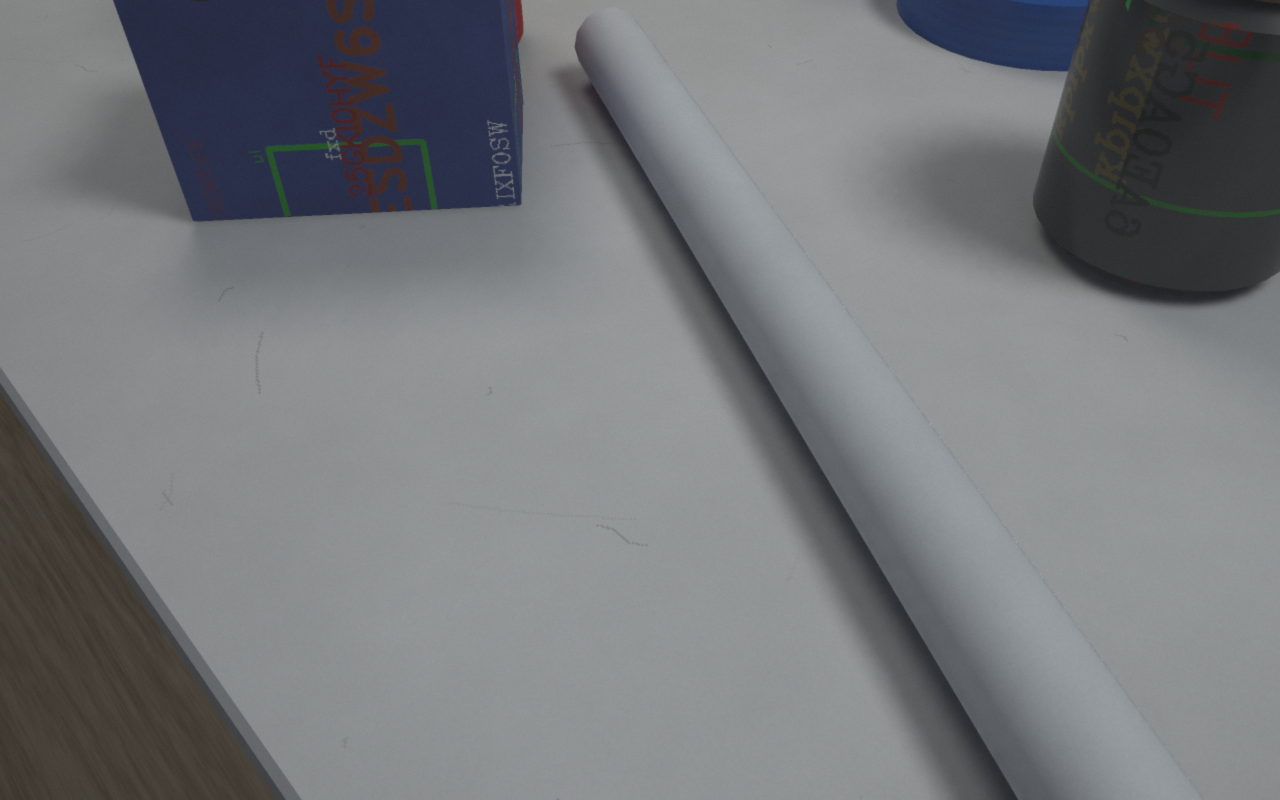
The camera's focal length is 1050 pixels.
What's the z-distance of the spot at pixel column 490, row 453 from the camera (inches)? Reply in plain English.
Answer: The estimated depth of the spot at pixel column 490, row 453 from the camera is 9.7 in.
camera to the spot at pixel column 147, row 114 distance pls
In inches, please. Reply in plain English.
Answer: The depth of the spot at pixel column 147, row 114 is 14.5 in.
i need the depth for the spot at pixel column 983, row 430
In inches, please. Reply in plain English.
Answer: The z-distance from the camera to the spot at pixel column 983, row 430 is 9.9 in.
